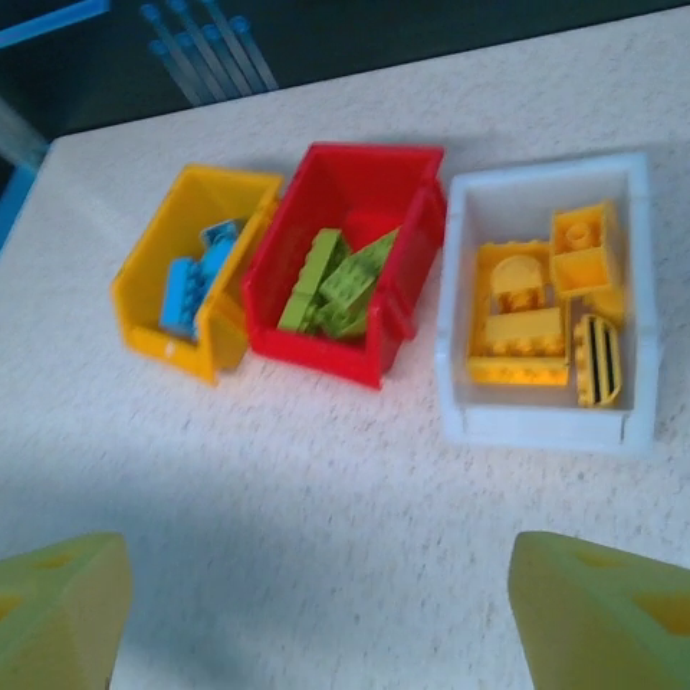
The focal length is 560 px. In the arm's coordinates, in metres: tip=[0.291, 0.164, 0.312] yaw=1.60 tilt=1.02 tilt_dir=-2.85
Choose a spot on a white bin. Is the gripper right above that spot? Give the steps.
White bin: pixel (538, 423)
Where the gripper would land: (517, 633)
Gap right in the picture ≈ 0.036 m
Gap up in the picture ≈ 0.112 m
Picture right, in the arm's axes = (cos(yaw), sin(yaw)) = (cos(1.60), sin(1.60)) = (-0.029, 1.000)
Picture up, in the arm's axes = (-sin(yaw), cos(yaw)) = (-1.000, -0.029)
Move = gap right × picture right + gap up × picture up = 0.036 × (-0.029, 1.000) + 0.112 × (-1.000, -0.029) = (-0.113, 0.033) m
New position = tip + move = (0.291, 0.164) + (-0.113, 0.033) = (0.178, 0.197) m
Distance to move = √((-0.113)² + 0.033²) = 0.118 m
Lined up (within 0.02 m)? 0.118 ≥ 0.02, so no
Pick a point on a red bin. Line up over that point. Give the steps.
Red bin: pixel (322, 352)
Where the gripper would land: (517, 633)
Gap right in the picture ≈ -0.103 m
Gap up in the picture ≈ 0.192 m
Picture right, in the arm's axes = (cos(yaw), sin(yaw)) = (cos(1.60), sin(1.60)) = (-0.029, 1.000)
Picture up, in the arm's axes = (-sin(yaw), cos(yaw)) = (-1.000, -0.029)
Move = gap right × picture right + gap up × picture up = -0.103 × (-0.029, 1.000) + 0.192 × (-1.000, -0.029) = (-0.189, -0.109) m
New position = tip + move = (0.291, 0.164) + (-0.189, -0.109) = (0.102, 0.055) m
Distance to move = √((-0.189)² + (-0.109)²) = 0.218 m
Lined up to begin with (within 0.02 m)? 0.218 ≥ 0.02, so no
